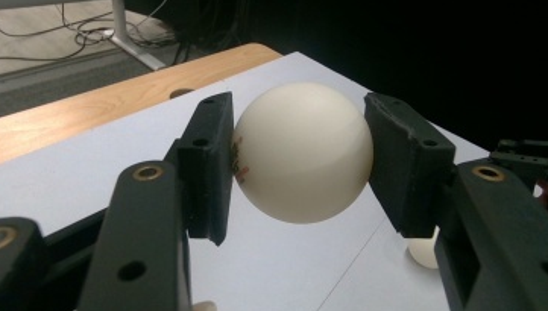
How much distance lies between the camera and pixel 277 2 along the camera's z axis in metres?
1.537

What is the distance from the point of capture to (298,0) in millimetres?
1444

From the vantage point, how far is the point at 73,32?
194.4 centimetres

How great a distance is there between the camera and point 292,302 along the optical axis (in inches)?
10.41

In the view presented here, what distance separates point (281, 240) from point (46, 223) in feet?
0.654

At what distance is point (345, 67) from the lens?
4.460 feet

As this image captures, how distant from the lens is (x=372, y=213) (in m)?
0.355

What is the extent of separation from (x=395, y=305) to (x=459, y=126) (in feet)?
3.135

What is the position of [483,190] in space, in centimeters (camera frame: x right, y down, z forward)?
(4.5, 0.7, 7.0)

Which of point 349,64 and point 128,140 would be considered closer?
point 128,140

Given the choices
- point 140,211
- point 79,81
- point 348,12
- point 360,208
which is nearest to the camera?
point 140,211

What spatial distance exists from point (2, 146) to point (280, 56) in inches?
18.09

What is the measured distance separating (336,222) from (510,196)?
27.4 cm

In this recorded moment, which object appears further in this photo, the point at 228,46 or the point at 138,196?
the point at 228,46

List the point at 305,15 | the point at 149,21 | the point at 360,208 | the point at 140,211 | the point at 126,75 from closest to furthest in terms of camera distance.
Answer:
the point at 140,211, the point at 360,208, the point at 305,15, the point at 126,75, the point at 149,21

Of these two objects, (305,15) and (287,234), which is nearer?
(287,234)

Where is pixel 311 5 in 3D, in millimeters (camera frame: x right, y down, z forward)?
(163, -645, 1395)

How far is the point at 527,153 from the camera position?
32.6 cm

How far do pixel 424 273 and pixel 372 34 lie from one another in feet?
3.585

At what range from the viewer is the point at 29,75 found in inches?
61.17

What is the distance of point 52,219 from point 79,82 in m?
1.562

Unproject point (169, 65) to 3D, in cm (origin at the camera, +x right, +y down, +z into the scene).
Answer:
(-59.4, -51.0, 186.5)

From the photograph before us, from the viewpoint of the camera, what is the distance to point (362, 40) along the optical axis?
125.7 cm
